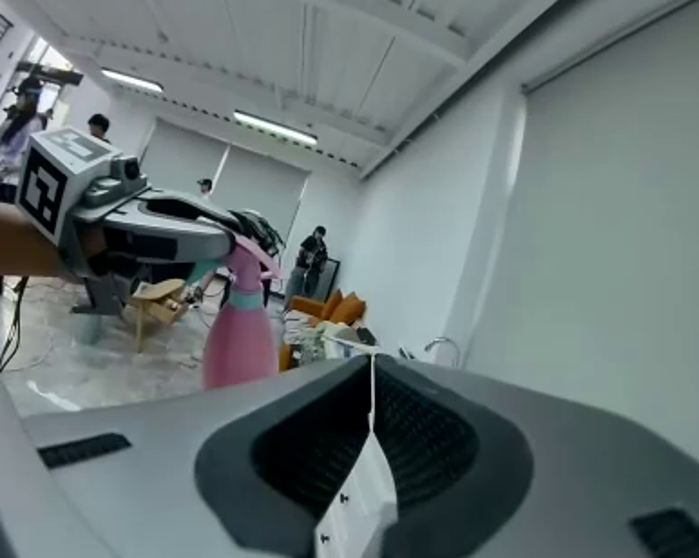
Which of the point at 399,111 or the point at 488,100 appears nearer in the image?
the point at 488,100

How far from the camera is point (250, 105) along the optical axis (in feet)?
10.210

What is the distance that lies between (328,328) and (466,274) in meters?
1.278

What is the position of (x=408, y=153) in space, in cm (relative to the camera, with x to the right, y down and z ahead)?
(61.6, -132.1, 264.0)

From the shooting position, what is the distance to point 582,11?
1.764 ft

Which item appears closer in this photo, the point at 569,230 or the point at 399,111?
the point at 569,230

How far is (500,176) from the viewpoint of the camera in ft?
3.971

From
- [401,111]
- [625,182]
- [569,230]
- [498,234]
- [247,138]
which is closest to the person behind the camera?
[625,182]

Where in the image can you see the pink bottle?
(239, 330)

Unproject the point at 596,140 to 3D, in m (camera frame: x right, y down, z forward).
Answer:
(0.952, -0.491, 0.717)

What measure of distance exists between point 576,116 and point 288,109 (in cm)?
287.5

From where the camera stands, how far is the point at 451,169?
159.4 cm

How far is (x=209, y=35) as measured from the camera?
1.867 m

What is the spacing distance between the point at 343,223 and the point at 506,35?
356.4 cm

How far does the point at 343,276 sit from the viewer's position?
14.072 feet

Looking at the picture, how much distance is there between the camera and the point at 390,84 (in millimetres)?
1981

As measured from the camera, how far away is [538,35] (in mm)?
824

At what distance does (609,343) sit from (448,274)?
817 millimetres
